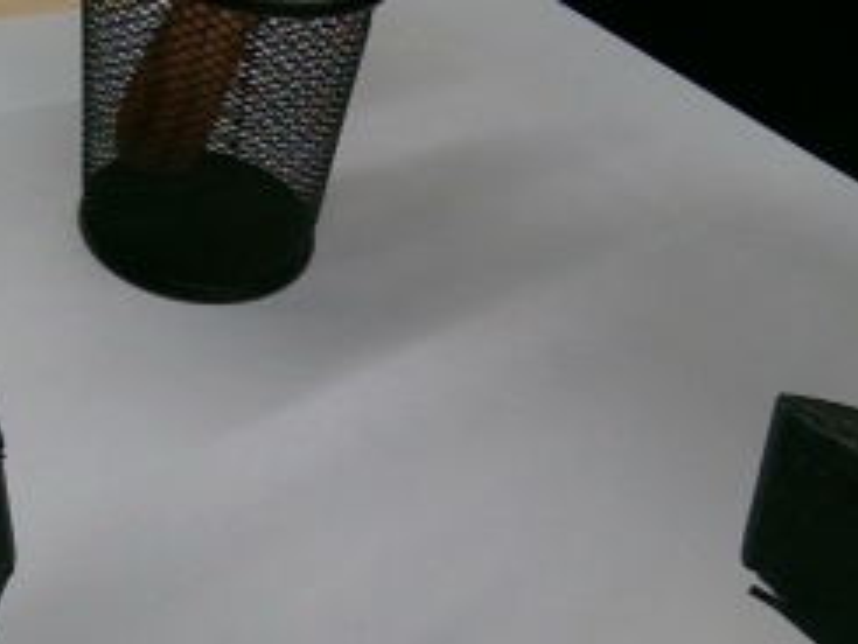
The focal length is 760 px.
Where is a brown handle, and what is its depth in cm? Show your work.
Location: (183, 82)
Opposite edges: (139, 68), (223, 104)
Size in pixels = sqrt((223 - 139)^2 + (104 - 68)^2) = 91 px
Physical size ≈ 2.4 cm
Distance = focal length * physical size / size in pixels = 760 * 2.4 / 91 = 20.0 cm
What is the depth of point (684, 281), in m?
0.326
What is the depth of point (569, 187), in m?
0.356
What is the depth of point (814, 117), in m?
0.520
